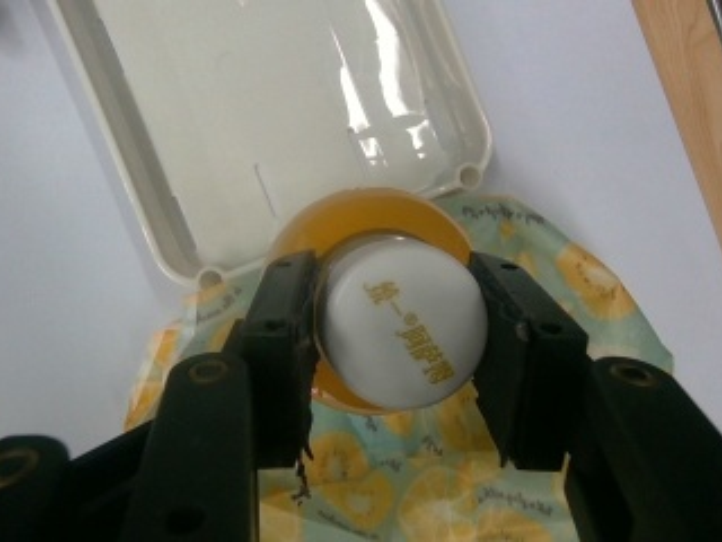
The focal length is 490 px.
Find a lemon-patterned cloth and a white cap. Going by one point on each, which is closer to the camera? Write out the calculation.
Lemon-patterned cloth: at (411, 482), depth: about 26.5 cm
White cap: at (400, 326), depth: about 9.0 cm
Compare the depths: 9.0 < 26.5
Closer to the camera: white cap
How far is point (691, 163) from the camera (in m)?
0.364
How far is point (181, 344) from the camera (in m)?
0.248
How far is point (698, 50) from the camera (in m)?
0.367
